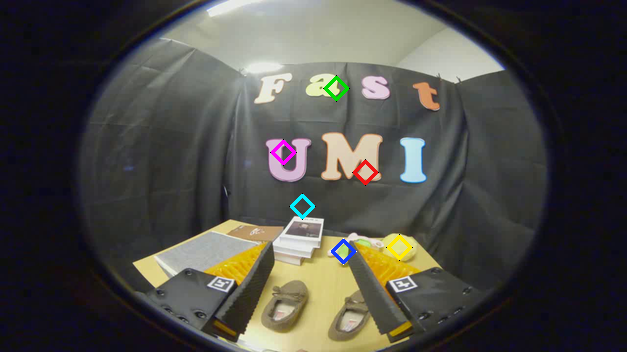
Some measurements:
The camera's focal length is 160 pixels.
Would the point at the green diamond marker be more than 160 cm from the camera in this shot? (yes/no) no
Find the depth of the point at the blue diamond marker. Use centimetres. 56.3
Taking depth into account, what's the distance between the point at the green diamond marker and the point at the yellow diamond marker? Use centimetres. 113.3
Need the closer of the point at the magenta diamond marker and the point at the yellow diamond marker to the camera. point at the yellow diamond marker
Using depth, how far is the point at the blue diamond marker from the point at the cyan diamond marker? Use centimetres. 53.2
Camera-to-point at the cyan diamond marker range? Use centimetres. 103.6
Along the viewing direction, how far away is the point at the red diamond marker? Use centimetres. 94.2
